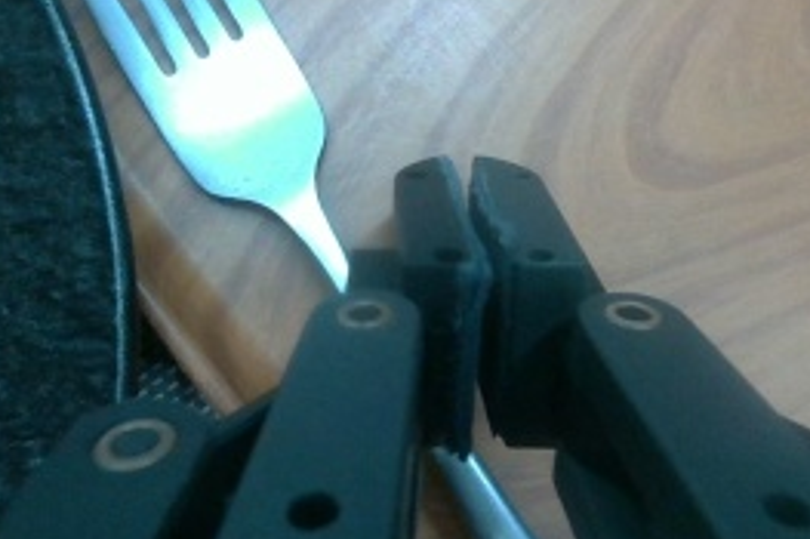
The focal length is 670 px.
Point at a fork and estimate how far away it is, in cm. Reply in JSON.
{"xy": [232, 103], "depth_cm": 10.5}
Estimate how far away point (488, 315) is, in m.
0.086
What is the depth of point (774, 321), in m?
0.123
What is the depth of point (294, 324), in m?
0.105
